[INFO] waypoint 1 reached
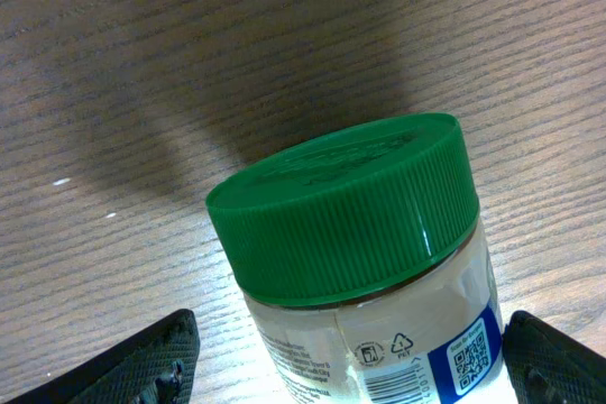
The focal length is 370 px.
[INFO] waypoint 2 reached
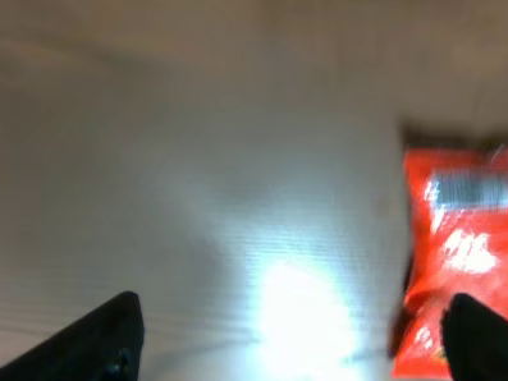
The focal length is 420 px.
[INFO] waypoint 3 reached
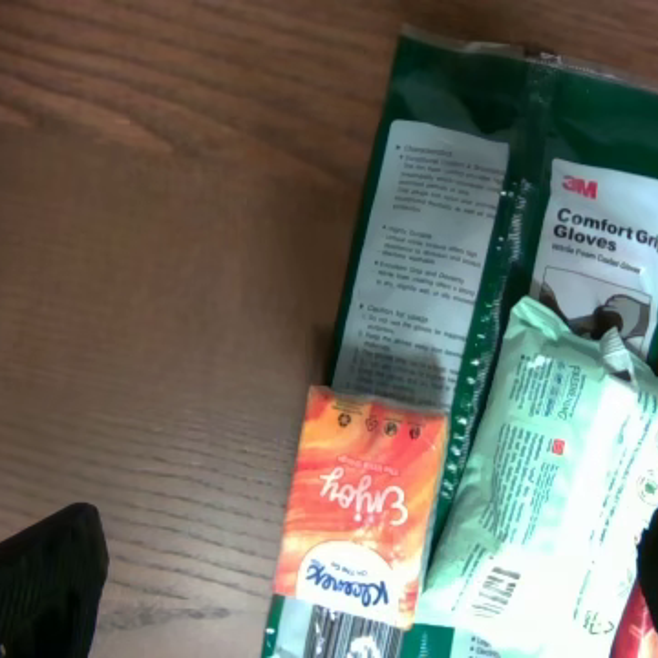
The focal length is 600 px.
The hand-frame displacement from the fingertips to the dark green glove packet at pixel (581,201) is 8.9 centimeters to the right, 1.2 centimeters up and 17.3 centimeters forward.
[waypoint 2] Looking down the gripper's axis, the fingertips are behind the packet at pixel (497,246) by 11.1 centimeters.
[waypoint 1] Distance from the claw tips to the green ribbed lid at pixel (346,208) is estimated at 4.3 centimeters.
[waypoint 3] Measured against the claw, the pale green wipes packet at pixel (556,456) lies right.
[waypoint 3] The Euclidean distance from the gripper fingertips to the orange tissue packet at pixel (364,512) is 11.0 centimeters.
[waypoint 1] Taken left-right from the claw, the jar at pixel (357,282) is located 0.3 centimeters to the right.
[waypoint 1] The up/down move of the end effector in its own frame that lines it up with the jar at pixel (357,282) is 2.8 centimeters up.
